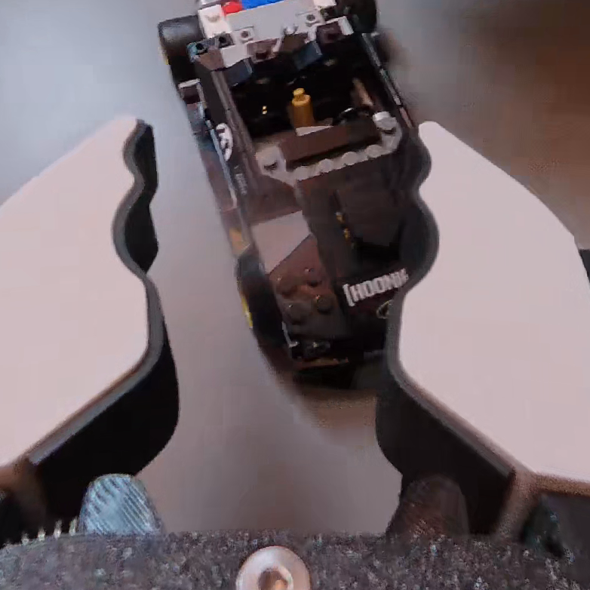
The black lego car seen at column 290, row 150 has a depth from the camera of 0.181 metres.
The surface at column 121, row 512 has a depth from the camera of 0.062 metres.
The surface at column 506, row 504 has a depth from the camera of 0.069 metres.
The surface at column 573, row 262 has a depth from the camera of 0.089 metres.
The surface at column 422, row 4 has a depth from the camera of 0.233 metres.
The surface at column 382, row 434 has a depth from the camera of 0.083 metres.
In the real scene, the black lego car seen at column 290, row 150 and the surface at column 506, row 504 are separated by 0.132 metres, point to point.
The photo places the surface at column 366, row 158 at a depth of 0.185 metres.
